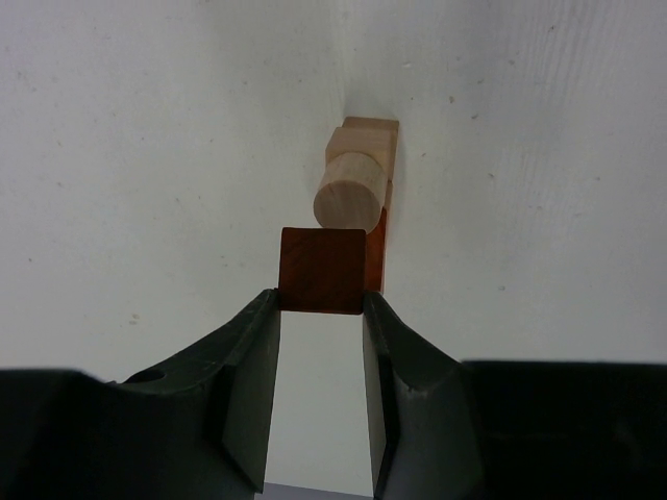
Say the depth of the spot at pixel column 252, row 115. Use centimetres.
23.9 centimetres
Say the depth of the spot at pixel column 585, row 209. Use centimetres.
24.1 centimetres
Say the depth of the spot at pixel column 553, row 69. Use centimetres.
20.1 centimetres
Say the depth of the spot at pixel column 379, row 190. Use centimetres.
18.1 centimetres
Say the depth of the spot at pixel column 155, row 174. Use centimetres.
27.1 centimetres
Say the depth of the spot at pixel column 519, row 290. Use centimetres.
28.4 centimetres
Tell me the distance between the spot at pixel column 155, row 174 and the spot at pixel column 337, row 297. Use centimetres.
18.7 centimetres
